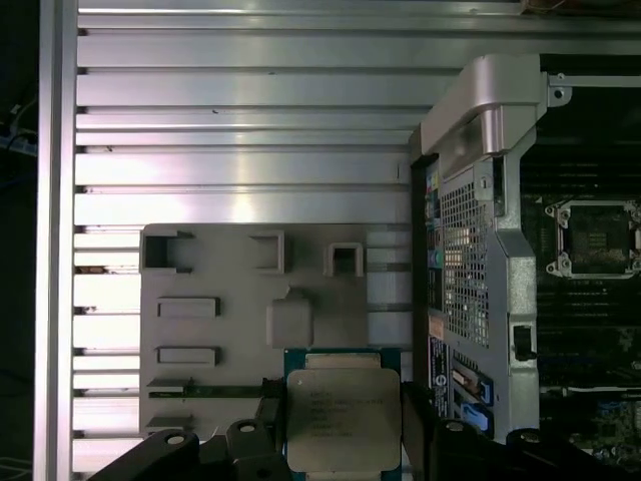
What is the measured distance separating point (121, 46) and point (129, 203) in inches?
6.26

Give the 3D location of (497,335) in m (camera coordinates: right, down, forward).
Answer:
(0.107, 0.054, 0.237)

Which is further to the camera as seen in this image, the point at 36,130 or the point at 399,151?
the point at 36,130

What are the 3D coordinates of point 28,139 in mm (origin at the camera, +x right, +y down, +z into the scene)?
(-869, -314, 1166)

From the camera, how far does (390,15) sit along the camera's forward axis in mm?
401

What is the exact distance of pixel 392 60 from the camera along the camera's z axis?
15.70 inches

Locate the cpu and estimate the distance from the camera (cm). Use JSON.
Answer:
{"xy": [340, 402], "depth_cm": 14.3}

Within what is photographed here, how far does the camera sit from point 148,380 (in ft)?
1.235

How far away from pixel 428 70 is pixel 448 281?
0.721 feet

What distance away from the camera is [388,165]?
39.6 centimetres

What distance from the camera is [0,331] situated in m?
1.168

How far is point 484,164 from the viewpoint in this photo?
0.249 m

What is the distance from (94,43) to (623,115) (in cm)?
47.7

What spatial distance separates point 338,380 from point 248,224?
262mm

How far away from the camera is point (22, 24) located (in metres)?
1.213

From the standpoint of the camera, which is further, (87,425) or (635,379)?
(87,425)

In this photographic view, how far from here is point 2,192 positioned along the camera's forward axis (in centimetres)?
117.5
